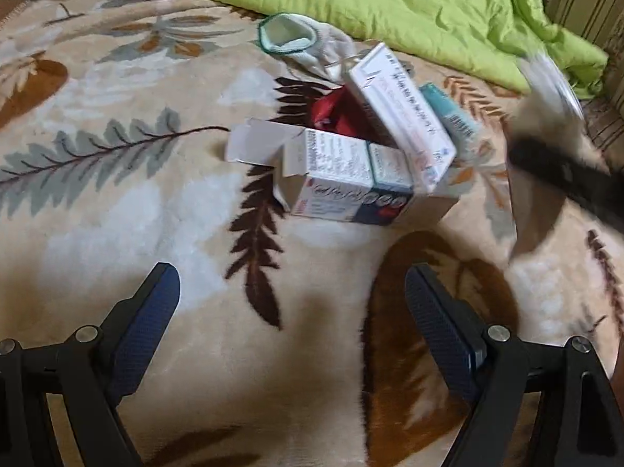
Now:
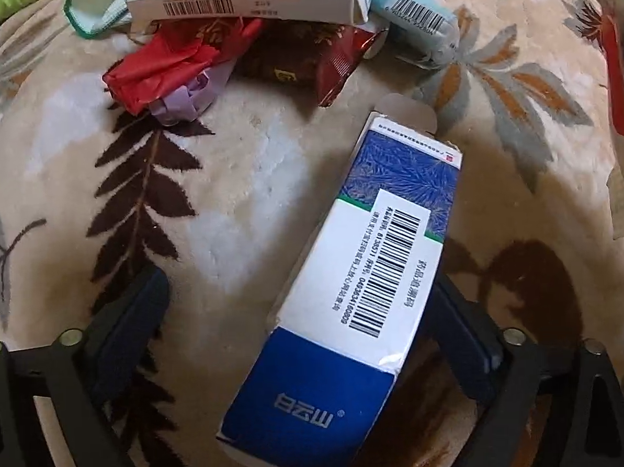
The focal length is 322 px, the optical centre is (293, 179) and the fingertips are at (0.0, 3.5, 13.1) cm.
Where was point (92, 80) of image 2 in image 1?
[269, 78]
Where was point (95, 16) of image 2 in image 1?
[274, 42]
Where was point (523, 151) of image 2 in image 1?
[498, 222]
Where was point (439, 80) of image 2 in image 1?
[459, 171]
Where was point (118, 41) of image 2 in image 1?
[281, 64]
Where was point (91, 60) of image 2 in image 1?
[268, 66]
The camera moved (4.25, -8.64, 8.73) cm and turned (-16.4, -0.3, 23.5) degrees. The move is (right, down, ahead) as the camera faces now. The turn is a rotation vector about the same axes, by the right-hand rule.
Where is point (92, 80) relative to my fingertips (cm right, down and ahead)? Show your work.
In image 1: (269, 78)
Lens distortion: too large to triangulate
Estimated depth ≈ 14.4 cm
Right of the camera ≈ -10.9 cm
Down from the camera ≈ -5.4 cm
From the fingertips = (right, down, depth) - fingertips = (-10.9, -5.4, 14.4) - (0.0, 3.5, 13.1) = (-10.9, -8.9, 1.3) cm
Between the fingers? no
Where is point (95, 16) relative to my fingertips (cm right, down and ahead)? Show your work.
In image 1: (274, 42)
Lens distortion: too large to triangulate
Estimated depth ≈ 15.5 cm
Right of the camera ≈ -12.4 cm
Down from the camera ≈ -10.2 cm
From the fingertips = (right, down, depth) - fingertips = (-12.4, -10.2, 15.5) - (0.0, 3.5, 13.1) = (-12.4, -13.7, 2.4) cm
Between the fingers? no
